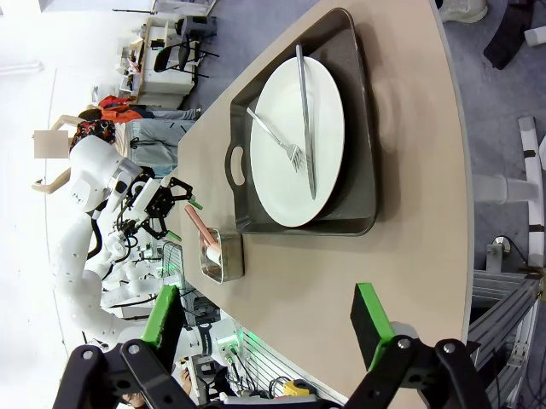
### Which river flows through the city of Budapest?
The Danube

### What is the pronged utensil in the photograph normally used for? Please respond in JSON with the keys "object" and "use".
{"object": "fork", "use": "picking up and eating food"}

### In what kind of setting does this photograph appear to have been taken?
A robotics laboratory or workshop

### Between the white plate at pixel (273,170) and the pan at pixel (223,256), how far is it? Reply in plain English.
Just about 0.236 meters.

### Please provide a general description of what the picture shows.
A gripper with green-lined fingers is positioned above a beige table holding a dark tray with a white plate, a fork and a knife, beside a small metal container, while white robotic arms and a person are visible in the background.

